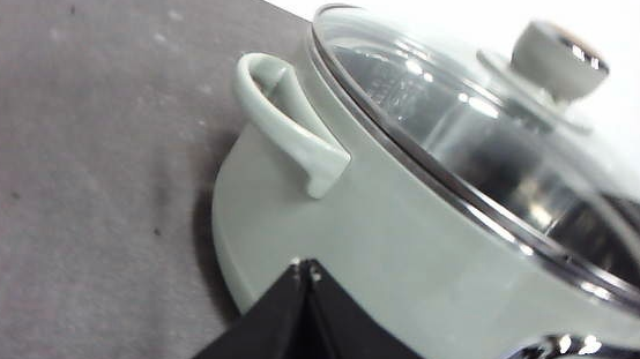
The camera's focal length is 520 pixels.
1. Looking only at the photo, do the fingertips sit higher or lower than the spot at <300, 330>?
higher
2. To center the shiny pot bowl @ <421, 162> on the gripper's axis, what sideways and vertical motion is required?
42 mm right, then 8 mm up
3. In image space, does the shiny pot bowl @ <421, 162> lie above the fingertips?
yes
